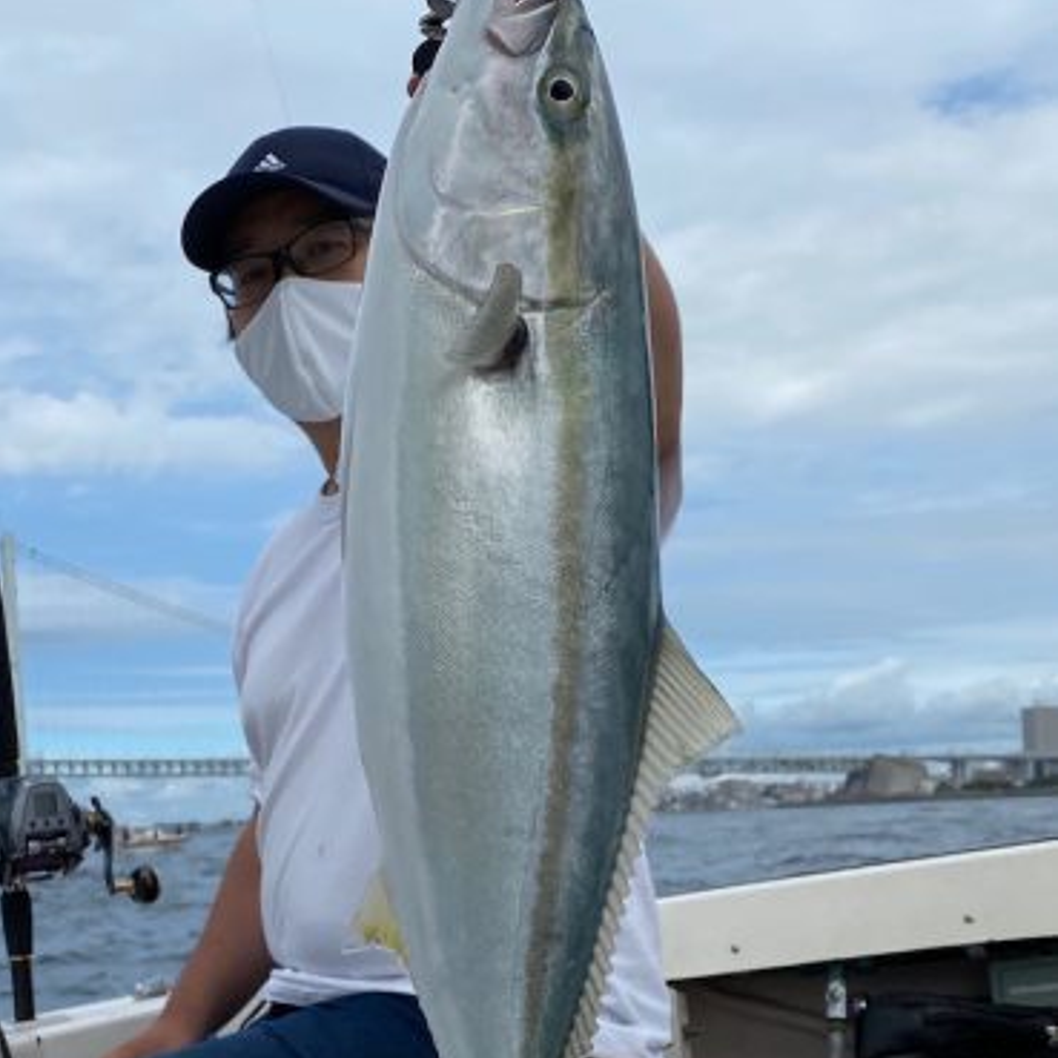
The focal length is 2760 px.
Measure the white face mask seen at (x=302, y=345) to the eyeglasses seen at (x=291, y=259), straight line. I need it in m. No need to be exact. Just the number.
Answer:
0.2
What depth does the camera see the eyeglasses seen at (x=291, y=259) at in m? No need to be exact. Just the number.
Answer:
2.8
Could you work out the distance between the navy baseball cap seen at (x=285, y=170) and point (x=411, y=325) in m? No need to be exact. Just the number.
Answer:
0.9
